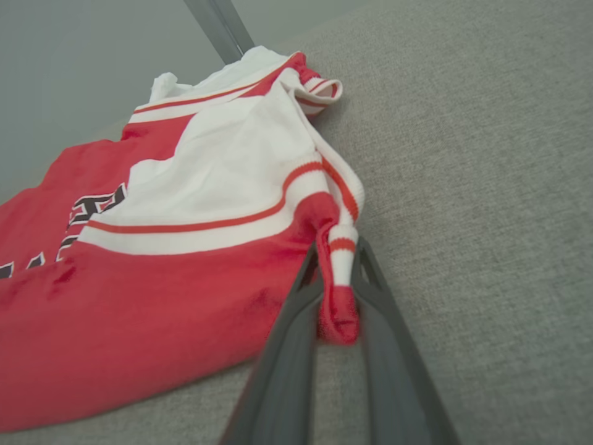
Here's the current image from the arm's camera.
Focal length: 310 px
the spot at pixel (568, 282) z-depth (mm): 84
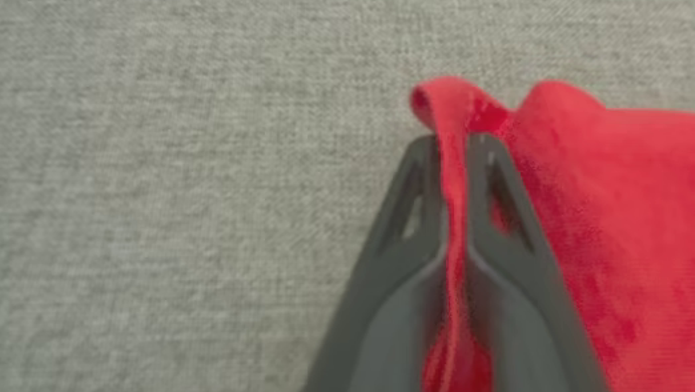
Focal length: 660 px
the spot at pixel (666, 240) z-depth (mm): 100
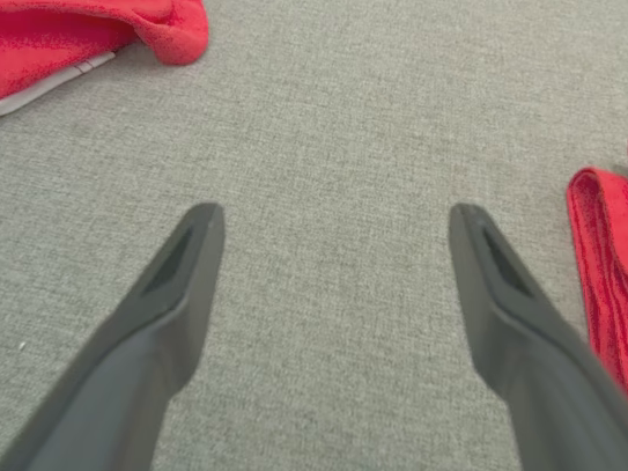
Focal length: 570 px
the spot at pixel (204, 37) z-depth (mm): 253
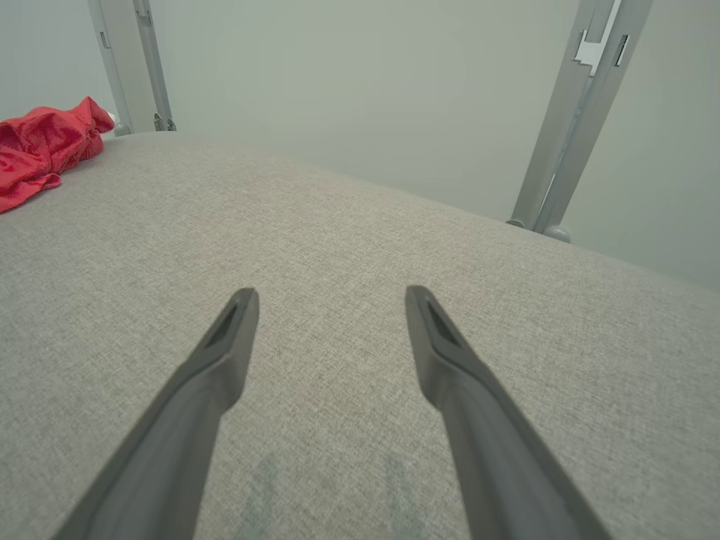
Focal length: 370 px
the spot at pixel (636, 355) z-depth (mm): 206
